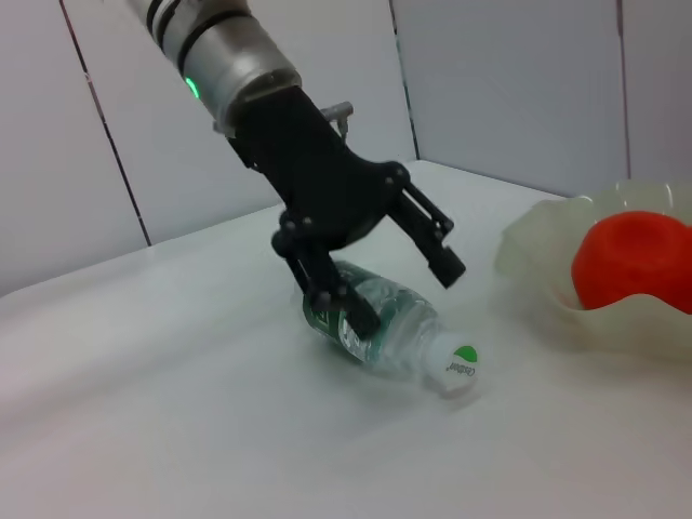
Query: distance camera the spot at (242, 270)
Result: ~0.696 m
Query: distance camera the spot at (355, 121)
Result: ~0.916 m
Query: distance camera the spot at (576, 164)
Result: ~0.664 m
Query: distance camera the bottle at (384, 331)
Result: ~0.420 m
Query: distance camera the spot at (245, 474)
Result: ~0.387 m
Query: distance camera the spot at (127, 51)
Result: ~0.776 m
